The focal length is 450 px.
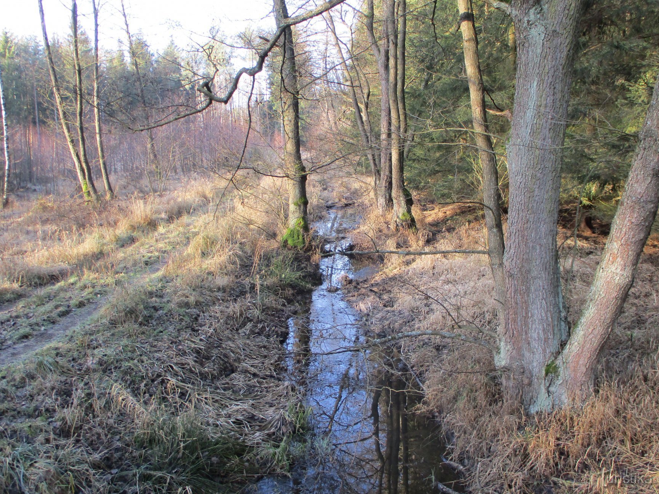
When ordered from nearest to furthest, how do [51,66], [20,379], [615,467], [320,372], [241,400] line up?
[615,467] < [20,379] < [241,400] < [320,372] < [51,66]

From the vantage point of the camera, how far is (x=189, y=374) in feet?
18.2

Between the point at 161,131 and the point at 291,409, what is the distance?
17.6 meters

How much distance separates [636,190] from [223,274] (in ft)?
22.1

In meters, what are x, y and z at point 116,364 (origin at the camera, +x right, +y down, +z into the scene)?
(-2.39, 1.32, 5.17)

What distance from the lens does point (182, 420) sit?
4523 millimetres

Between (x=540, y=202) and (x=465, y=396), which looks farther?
(x=465, y=396)

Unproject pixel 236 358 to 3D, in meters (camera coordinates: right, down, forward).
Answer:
(-1.27, 1.53, 6.31)

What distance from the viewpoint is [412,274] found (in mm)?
9568

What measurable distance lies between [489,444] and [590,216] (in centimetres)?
865

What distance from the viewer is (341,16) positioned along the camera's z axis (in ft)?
52.2

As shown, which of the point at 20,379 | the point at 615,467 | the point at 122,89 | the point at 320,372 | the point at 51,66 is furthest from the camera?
the point at 122,89

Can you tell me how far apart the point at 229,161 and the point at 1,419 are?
8518mm

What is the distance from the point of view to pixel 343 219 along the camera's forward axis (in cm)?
1638

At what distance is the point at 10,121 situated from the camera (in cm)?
2646

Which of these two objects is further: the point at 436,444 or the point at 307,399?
the point at 307,399

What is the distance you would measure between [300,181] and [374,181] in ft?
17.8

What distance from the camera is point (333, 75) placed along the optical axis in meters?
17.8

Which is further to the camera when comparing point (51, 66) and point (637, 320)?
point (51, 66)

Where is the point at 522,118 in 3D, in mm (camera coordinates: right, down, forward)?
(1723, -1150, 4004)

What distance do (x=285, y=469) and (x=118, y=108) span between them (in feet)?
13.1

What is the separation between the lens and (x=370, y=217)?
14.4m

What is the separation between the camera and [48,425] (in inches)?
160
